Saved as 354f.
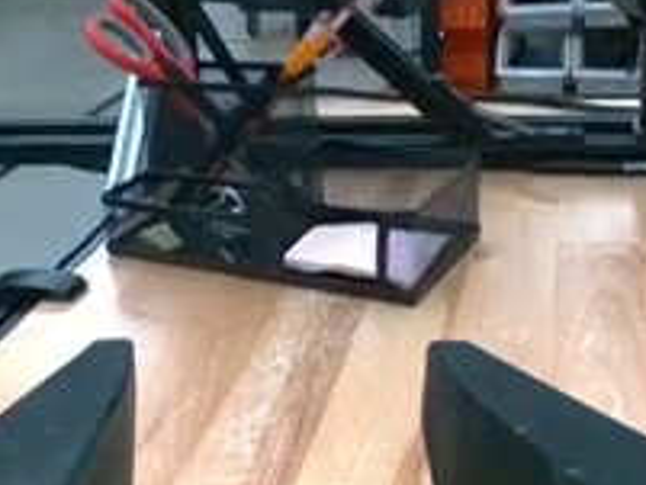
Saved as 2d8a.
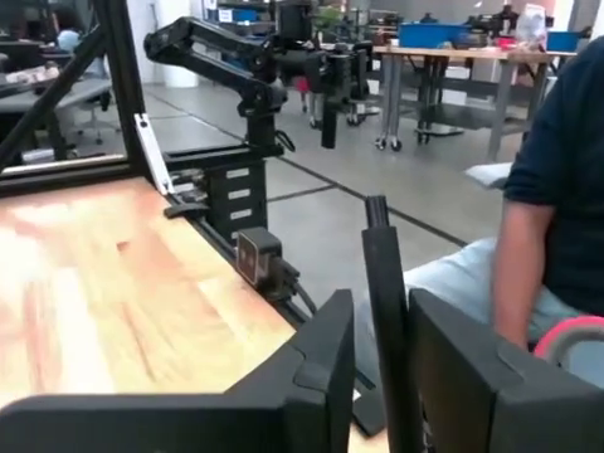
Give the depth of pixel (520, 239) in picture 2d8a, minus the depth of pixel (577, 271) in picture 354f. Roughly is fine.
12 cm

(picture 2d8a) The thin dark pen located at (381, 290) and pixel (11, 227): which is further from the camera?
Pixel (11, 227)

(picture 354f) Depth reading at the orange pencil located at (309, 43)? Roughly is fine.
65 cm

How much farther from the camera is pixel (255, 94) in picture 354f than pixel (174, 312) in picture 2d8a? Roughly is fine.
28 cm

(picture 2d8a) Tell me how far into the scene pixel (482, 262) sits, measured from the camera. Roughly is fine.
81 cm

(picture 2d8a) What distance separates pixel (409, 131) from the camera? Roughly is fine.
480 cm

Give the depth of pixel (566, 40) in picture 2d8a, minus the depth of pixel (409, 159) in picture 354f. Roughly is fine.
307 cm

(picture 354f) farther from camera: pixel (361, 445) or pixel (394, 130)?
Pixel (394, 130)

